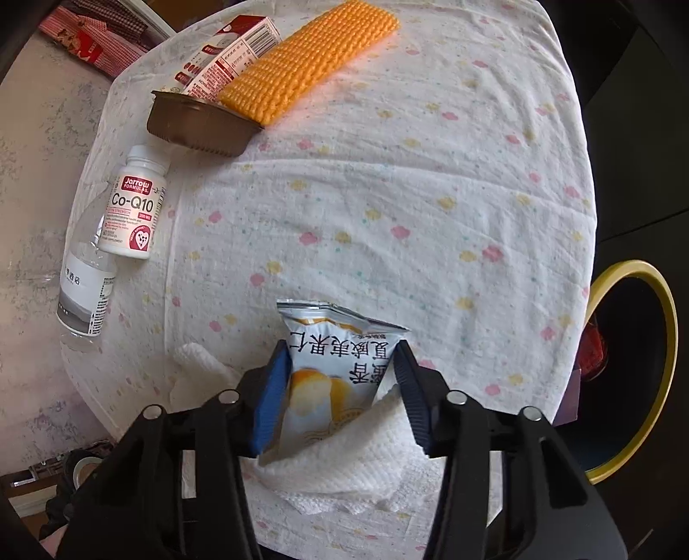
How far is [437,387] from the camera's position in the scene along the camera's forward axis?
0.271 feet

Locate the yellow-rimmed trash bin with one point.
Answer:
[663, 345]

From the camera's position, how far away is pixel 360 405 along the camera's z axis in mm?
113

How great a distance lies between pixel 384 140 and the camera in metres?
0.135

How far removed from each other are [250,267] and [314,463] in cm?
11.4

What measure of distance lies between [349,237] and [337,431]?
98mm

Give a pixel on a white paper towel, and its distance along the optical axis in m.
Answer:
(345, 470), 0.108 m

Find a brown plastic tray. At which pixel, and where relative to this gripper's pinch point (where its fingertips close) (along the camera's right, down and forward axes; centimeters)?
[198,125], offset (-7.7, -11.9, -2.2)

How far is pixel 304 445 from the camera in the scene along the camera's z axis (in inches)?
4.45

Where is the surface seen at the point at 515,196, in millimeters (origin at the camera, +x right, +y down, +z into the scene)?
(95, -47, 117)

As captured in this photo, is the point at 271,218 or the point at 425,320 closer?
the point at 425,320

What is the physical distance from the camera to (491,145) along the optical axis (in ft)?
0.395

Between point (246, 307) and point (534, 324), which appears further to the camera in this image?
point (246, 307)

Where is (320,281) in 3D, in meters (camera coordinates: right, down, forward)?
(-0.011, -0.001, 0.139)

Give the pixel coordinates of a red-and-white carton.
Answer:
(224, 56)

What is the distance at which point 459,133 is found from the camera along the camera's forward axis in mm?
125

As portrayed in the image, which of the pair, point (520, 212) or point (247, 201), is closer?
point (520, 212)

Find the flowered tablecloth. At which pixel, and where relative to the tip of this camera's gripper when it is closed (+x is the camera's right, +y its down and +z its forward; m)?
[388, 194], offset (0.023, -0.083, 0.004)

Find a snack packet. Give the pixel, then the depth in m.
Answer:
(334, 371), 0.112 m

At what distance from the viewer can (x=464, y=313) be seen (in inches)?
4.79

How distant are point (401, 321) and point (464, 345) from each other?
36 mm

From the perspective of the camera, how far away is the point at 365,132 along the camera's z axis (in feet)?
0.450

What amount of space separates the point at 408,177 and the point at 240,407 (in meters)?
0.131
